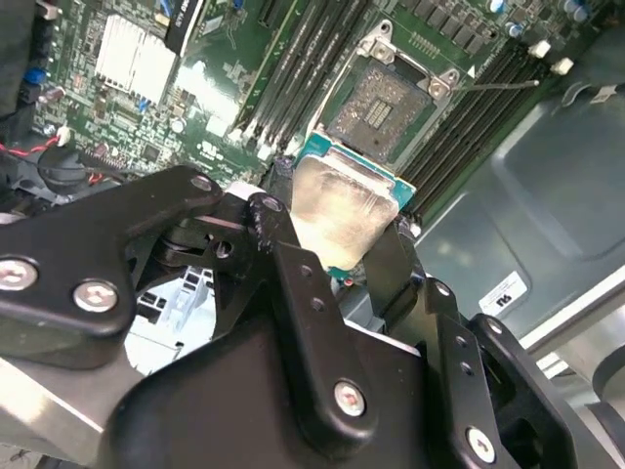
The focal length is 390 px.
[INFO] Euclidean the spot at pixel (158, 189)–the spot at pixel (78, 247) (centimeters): 3.0
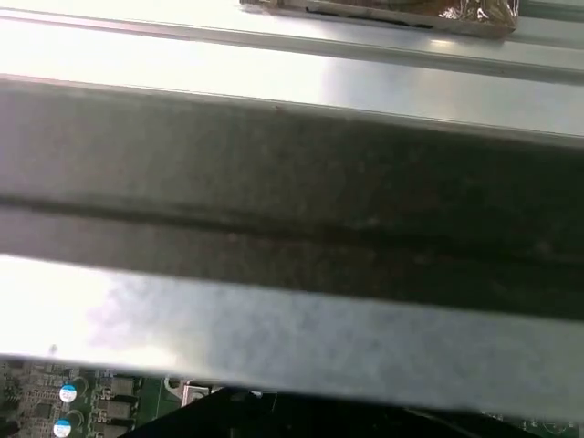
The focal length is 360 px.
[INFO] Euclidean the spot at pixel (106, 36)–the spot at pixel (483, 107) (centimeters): 22.3
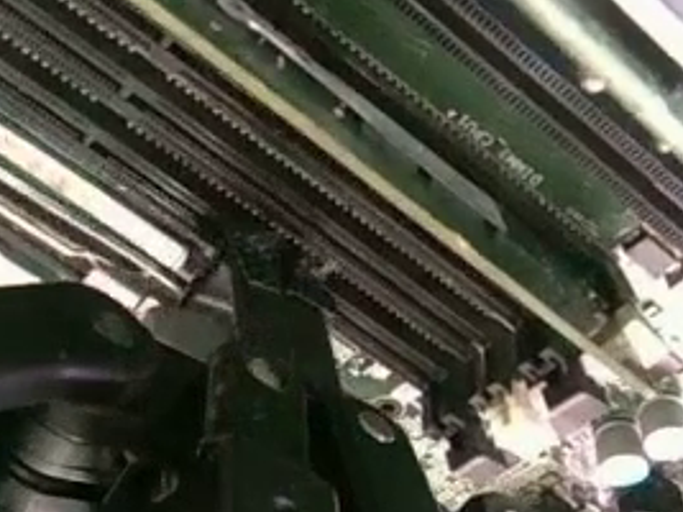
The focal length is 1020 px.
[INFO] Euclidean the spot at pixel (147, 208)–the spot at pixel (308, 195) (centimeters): 2.5
